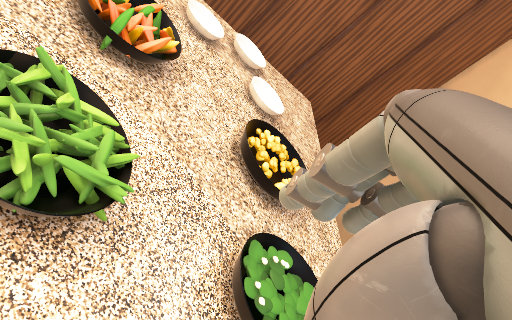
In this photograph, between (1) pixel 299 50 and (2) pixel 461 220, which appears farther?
(1) pixel 299 50

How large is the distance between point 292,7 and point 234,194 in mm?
1733

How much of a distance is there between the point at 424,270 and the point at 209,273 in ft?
3.06

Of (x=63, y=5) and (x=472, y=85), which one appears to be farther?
(x=472, y=85)

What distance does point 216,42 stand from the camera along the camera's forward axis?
71.23 inches

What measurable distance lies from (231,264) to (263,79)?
115.9 centimetres

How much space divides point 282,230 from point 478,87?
2.08m

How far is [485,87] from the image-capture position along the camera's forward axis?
8.771ft

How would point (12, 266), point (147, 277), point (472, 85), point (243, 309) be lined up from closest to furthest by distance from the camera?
1. point (12, 266)
2. point (147, 277)
3. point (243, 309)
4. point (472, 85)

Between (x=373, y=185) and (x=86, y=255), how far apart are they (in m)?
0.66

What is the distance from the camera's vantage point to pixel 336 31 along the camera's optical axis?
8.811 ft

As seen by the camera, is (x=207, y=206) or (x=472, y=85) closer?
(x=207, y=206)

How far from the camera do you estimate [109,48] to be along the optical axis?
117.5cm

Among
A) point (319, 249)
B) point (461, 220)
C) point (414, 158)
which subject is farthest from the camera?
point (319, 249)

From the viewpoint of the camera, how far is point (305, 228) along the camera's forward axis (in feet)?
4.78

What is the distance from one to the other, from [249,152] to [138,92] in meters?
0.38

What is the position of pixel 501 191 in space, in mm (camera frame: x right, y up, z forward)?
(46, -6, 76)

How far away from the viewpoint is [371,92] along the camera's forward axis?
299.5 cm

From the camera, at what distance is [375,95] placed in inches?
118.60

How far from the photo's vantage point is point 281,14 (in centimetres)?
260.4

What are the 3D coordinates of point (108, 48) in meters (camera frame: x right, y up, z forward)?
(-0.420, 0.318, 1.172)

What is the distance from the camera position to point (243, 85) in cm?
176.5

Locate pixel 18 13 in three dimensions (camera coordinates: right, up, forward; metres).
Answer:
(-0.564, 0.348, 0.976)
